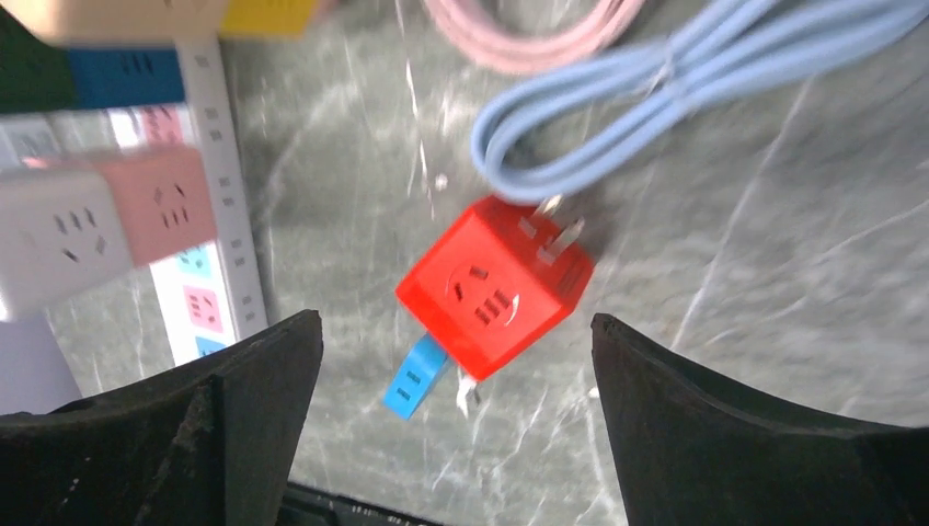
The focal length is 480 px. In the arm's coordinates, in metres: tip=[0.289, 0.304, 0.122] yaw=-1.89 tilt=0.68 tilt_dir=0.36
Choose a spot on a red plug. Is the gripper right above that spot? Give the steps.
Red plug: at (494, 285)
Where the gripper would land: (513, 269)
Offset right in the picture: about -0.007 m
Offset up in the picture: about -0.008 m
Picture right, in the arm's axes = (cos(yaw), sin(yaw)) = (cos(-1.89), sin(-1.89)) = (-0.314, -0.949)
Picture up, in the arm's axes = (-sin(yaw), cos(yaw)) = (0.949, -0.314)
Move = offset right * picture right + offset up * picture up = -0.007 * (-0.314, -0.949) + (-0.008) * (0.949, -0.314) = (-0.005, 0.009) m
New position = tip + move = (0.289, 0.304) + (-0.005, 0.009) = (0.284, 0.313) m
Distance to move = sqrt((-0.005)^2 + 0.009^2) = 0.010 m
Lined up (within 0.02 m)? 0.010 < 0.02, so yes
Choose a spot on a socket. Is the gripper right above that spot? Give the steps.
Socket: at (66, 254)
Where the gripper would land: (513, 269)
Offset right in the picture: about -0.189 m
Offset up in the picture: about -0.002 m
Picture right, in the arm's axes = (cos(yaw), sin(yaw)) = (cos(-1.89), sin(-1.89)) = (-0.314, -0.949)
Picture up, in the arm's axes = (-sin(yaw), cos(yaw)) = (0.949, -0.314)
Move = offset right * picture right + offset up * picture up = -0.189 * (-0.314, -0.949) + (-0.002) * (0.949, -0.314) = (0.057, 0.180) m
New position = tip + move = (0.289, 0.304) + (0.057, 0.180) = (0.346, 0.484) m
Distance to move = sqrt(0.057^2 + 0.180^2) = 0.189 m
Lined up (within 0.02 m)? 0.189 >= 0.02, so no
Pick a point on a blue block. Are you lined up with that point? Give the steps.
Blue block: at (424, 364)
Where the gripper would land: (513, 269)
Offset right in the picture: about -0.041 m
Offset up in the picture: about -0.052 m
Picture right, in the arm's axes = (cos(yaw), sin(yaw)) = (cos(-1.89), sin(-1.89)) = (-0.314, -0.949)
Picture up, in the arm's axes = (-sin(yaw), cos(yaw)) = (0.949, -0.314)
Move = offset right * picture right + offset up * picture up = -0.041 * (-0.314, -0.949) + (-0.052) * (0.949, -0.314) = (-0.036, 0.055) m
New position = tip + move = (0.289, 0.304) + (-0.036, 0.055) = (0.253, 0.359) m
Distance to move = sqrt((-0.036)^2 + 0.055^2) = 0.066 m
Lined up (within 0.02 m)? 0.066 >= 0.02, so no
